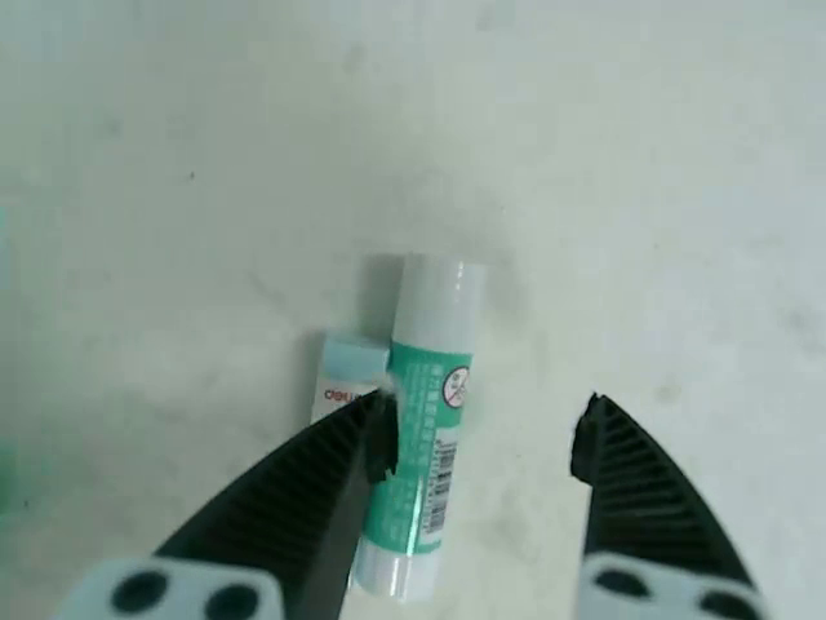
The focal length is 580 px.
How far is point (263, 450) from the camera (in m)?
0.15
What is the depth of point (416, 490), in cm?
13.6
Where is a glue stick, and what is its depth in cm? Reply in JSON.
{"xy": [421, 439], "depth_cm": 13.4}
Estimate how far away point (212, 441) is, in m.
0.15
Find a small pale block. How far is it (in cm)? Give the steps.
Position in the image: (346, 376)
Edge pixels: (317, 376), (379, 386)
Size in pixels = √((379 − 317)² + (386 − 376)²) = 63 px
True size ≈ 1.5 cm
Depth = focal length × true size ÷ size in pixels = 580 × 1.5 ÷ 63 = 13.8 cm
